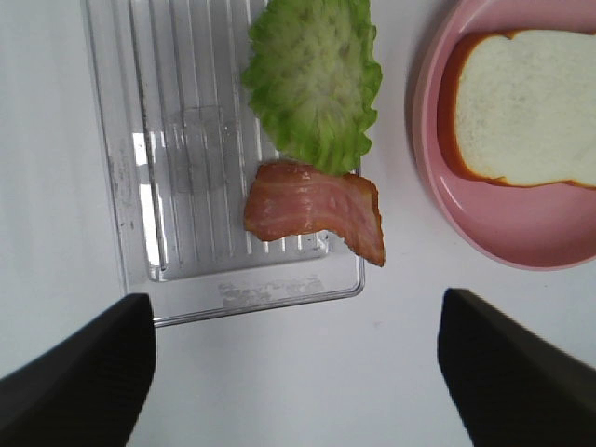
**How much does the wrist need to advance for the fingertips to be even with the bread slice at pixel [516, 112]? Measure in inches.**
Approx. 7.7 inches.

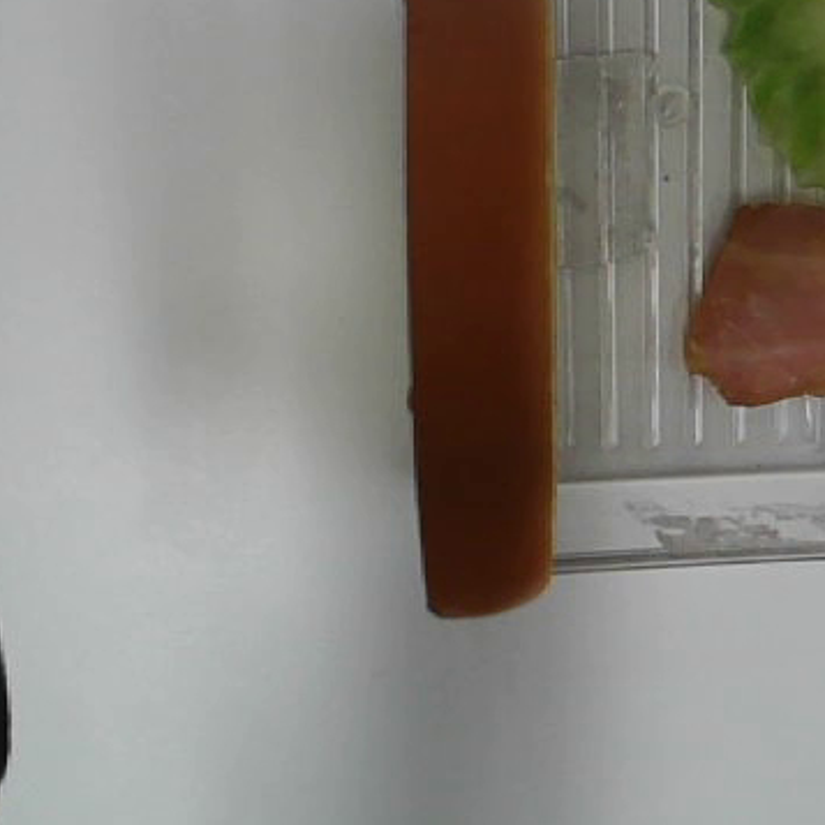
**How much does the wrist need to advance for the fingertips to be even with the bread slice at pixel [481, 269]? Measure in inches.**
Approx. 1.5 inches.

